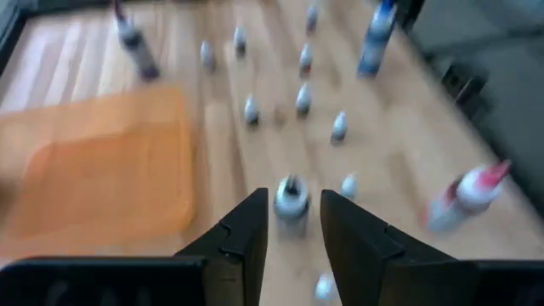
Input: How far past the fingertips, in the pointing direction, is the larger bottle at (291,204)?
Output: 12 cm
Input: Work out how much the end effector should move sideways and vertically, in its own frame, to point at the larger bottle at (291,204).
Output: right: 1 cm / down: 7 cm
